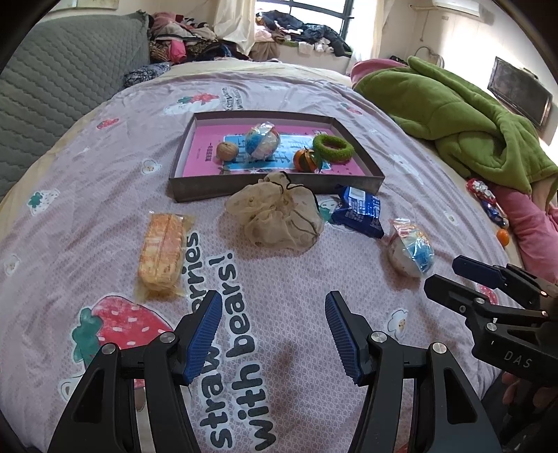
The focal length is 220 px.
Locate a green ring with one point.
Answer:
(333, 148)

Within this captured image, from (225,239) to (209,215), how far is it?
4.0 cm

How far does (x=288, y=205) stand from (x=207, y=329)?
144 millimetres

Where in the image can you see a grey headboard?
(63, 77)

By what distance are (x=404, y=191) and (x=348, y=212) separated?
0.164 meters

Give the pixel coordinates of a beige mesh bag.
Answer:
(279, 218)

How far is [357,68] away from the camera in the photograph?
0.660 m

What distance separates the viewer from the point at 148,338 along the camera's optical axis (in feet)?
0.461

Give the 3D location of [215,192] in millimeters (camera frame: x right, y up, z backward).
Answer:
(-74, 57, -252)

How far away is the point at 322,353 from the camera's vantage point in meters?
0.149

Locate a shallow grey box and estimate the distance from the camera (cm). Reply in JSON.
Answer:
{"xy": [195, 193], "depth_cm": 24.8}

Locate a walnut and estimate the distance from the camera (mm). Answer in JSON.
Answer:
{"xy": [227, 151], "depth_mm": 285}

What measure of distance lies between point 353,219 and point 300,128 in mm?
268

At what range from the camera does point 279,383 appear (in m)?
0.132

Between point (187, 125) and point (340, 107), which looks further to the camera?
point (340, 107)

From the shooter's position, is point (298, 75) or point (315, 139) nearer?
point (315, 139)

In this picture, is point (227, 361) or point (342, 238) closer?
point (227, 361)

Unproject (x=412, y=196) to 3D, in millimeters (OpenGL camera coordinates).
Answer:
(227, 72, -302)

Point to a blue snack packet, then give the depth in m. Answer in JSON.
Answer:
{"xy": [361, 211], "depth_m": 0.231}

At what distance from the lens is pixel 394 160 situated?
383mm

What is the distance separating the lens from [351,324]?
3.30 inches

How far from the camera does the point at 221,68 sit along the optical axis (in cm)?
90.9

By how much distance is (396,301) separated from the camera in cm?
18.0
